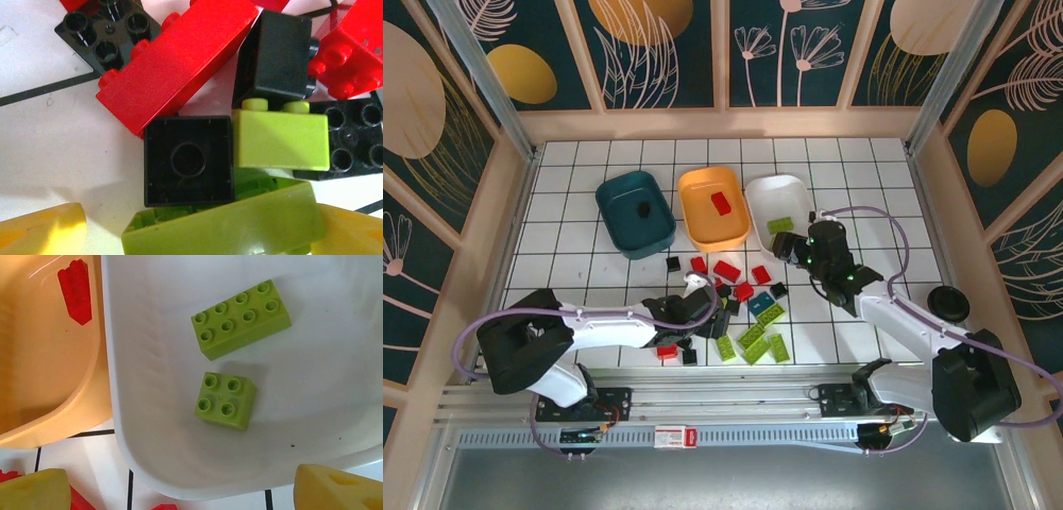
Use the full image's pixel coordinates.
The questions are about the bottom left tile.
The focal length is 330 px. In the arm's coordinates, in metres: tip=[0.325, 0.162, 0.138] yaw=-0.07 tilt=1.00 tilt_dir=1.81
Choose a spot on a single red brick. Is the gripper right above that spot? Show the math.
Single red brick: pixel (76, 291)
Going straight down, the gripper lands at: (242, 499)
Error right in the picture ≈ -0.150 m
Error up in the picture ≈ 0.195 m
Picture right, in the arm's axes = (cos(yaw), sin(yaw)) = (cos(-0.07), sin(-0.07)) = (0.998, -0.070)
Picture up, in the arm's axes = (-sin(yaw), cos(yaw)) = (0.070, 0.998)
Move = error right × picture right + error up × picture up = -0.150 × (0.998, -0.070) + 0.195 × (0.070, 0.998) = (-0.136, 0.205) m
New position = tip + move = (0.325, 0.162) + (-0.136, 0.205) = (0.189, 0.367) m
Length of the move = √((-0.136)² + 0.205²) = 0.246 m
Lined up (within 0.02 m)? 0.246 ≥ 0.02, so no
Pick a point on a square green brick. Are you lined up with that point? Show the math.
Square green brick: pixel (225, 400)
Going straight down, the gripper lands at: (242, 499)
Error right in the picture ≈ -0.015 m
Error up in the picture ≈ 0.062 m
Picture right, in the arm's axes = (cos(yaw), sin(yaw)) = (cos(-0.07), sin(-0.07)) = (0.998, -0.070)
Picture up, in the arm's axes = (-sin(yaw), cos(yaw)) = (0.070, 0.998)
Move = error right × picture right + error up × picture up = -0.015 × (0.998, -0.070) + 0.062 × (0.070, 0.998) = (-0.011, 0.063) m
New position = tip + move = (0.325, 0.162) + (-0.011, 0.063) = (0.314, 0.225) m
Length of the move = √((-0.011)² + 0.063²) = 0.064 m
Lined up (within 0.02 m)? 0.064 ≥ 0.02, so no
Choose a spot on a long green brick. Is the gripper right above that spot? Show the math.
Long green brick: pixel (241, 318)
Going straight down, the gripper lands at: (242, 499)
Error right in the picture ≈ 0.003 m
Error up in the picture ≈ 0.116 m
Picture right, in the arm's axes = (cos(yaw), sin(yaw)) = (cos(-0.07), sin(-0.07)) = (0.998, -0.070)
Picture up, in the arm's axes = (-sin(yaw), cos(yaw)) = (0.070, 0.998)
Move = error right × picture right + error up × picture up = 0.003 × (0.998, -0.070) + 0.116 × (0.070, 0.998) = (0.011, 0.116) m
New position = tip + move = (0.325, 0.162) + (0.011, 0.116) = (0.336, 0.278) m
Length of the move = √(0.011² + 0.116²) = 0.117 m
Lined up (within 0.02 m)? 0.117 ≥ 0.02, so no
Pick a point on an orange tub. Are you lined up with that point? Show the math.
Orange tub: pixel (8, 353)
Going straight down, the gripper lands at: (242, 499)
Error right in the picture ≈ -0.246 m
Error up in the picture ≈ 0.157 m
Picture right, in the arm's axes = (cos(yaw), sin(yaw)) = (cos(-0.07), sin(-0.07)) = (0.998, -0.070)
Picture up, in the arm's axes = (-sin(yaw), cos(yaw)) = (0.070, 0.998)
Move = error right × picture right + error up × picture up = -0.246 × (0.998, -0.070) + 0.157 × (0.070, 0.998) = (-0.235, 0.174) m
New position = tip + move = (0.325, 0.162) + (-0.235, 0.174) = (0.090, 0.336) m
Length of the move = √((-0.235)² + 0.174²) = 0.292 m
Lined up (within 0.02 m)? 0.292 ≥ 0.02, so no
